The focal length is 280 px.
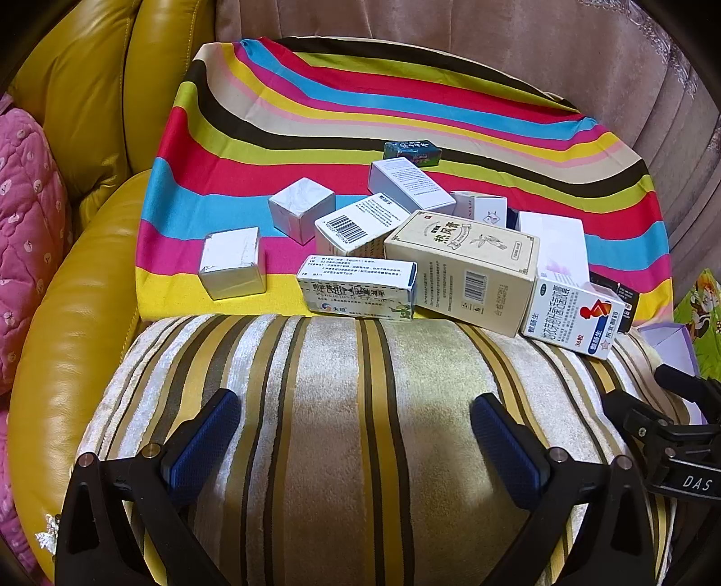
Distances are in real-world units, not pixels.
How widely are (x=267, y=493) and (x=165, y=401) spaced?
70 millimetres

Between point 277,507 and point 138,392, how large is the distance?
98 mm

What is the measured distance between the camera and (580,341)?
134 mm

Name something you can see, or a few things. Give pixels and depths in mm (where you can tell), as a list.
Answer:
- long white-and-blue box [356, 289]: 170 mm
- pink quilted cushion [27, 235]
- rainbow-striped cloth [316, 90]: 423 mm
- red logo [599, 309]
- striped cushion [343, 406]: 108 mm
- tall beige box [464, 271]: 156 mm

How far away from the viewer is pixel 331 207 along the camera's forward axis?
23.2 cm

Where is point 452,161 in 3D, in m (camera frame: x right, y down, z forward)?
(0.141, -0.219, 0.342)

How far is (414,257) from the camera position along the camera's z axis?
6.68 inches

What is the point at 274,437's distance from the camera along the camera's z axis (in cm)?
9.9

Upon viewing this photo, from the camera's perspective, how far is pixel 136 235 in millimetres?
212

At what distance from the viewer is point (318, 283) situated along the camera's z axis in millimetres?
176

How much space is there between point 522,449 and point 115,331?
11.02 inches

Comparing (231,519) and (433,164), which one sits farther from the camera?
(433,164)

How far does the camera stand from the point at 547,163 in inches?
16.19

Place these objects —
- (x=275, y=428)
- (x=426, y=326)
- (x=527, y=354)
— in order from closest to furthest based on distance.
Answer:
(x=275, y=428)
(x=527, y=354)
(x=426, y=326)

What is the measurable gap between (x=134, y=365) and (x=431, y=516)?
0.552 ft

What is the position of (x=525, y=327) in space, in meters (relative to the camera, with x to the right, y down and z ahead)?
(0.110, 0.010, 0.156)

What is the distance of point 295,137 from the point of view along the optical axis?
0.339m

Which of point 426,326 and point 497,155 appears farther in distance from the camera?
point 497,155
